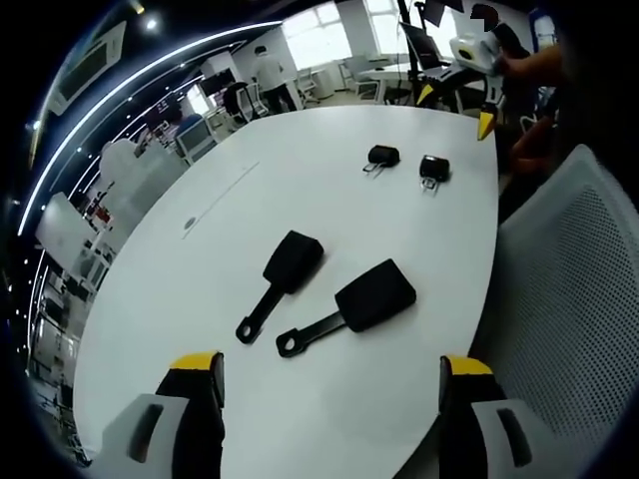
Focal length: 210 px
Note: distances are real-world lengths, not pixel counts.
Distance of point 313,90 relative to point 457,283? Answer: 4796 mm.
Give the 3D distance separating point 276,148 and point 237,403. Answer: 608 mm.
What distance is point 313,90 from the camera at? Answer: 3484 mm.
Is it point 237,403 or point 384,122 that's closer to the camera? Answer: Point 237,403.
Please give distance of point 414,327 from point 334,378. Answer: 98 mm.
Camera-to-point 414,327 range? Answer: 198 mm.
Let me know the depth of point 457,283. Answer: 208 mm.
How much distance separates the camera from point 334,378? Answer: 189 mm.
